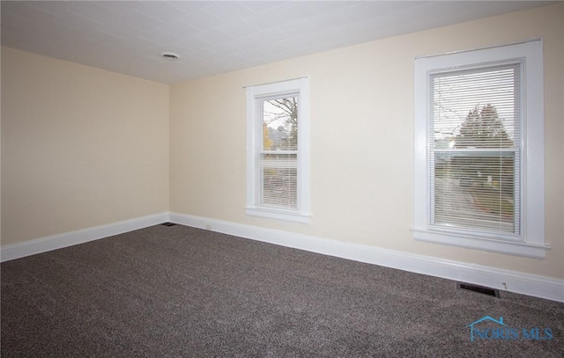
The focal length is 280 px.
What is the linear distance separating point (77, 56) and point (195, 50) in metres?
1.56

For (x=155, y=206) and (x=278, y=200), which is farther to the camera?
(x=155, y=206)

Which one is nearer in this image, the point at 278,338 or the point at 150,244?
the point at 278,338

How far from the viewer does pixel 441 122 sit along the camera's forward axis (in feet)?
9.32

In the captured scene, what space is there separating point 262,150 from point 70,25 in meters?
2.49

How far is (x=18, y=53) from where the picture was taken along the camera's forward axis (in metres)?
3.25

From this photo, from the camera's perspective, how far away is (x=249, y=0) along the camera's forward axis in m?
2.28

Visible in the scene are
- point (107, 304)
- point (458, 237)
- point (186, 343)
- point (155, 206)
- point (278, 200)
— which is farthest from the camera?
point (155, 206)

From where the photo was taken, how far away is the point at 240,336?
6.20 feet

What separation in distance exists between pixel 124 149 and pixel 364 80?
12.3 ft

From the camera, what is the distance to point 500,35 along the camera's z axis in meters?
2.53

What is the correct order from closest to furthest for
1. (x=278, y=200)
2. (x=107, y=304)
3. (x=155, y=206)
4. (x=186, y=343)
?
(x=186, y=343) < (x=107, y=304) < (x=278, y=200) < (x=155, y=206)

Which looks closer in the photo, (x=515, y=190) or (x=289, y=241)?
(x=515, y=190)

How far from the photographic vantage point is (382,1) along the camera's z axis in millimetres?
2293

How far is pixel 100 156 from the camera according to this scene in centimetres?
412

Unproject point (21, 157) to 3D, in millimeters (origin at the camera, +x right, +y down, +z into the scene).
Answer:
(-3149, -256, 3340)

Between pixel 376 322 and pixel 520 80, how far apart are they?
2484 millimetres

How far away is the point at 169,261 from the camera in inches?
127

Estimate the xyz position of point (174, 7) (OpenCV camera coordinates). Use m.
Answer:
(-0.93, -1.48, 2.37)

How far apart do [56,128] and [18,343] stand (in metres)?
2.82

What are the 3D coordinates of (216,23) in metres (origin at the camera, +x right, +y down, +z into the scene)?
(-0.63, -1.51, 2.67)

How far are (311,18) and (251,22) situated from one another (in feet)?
1.88

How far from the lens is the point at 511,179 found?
8.45 ft
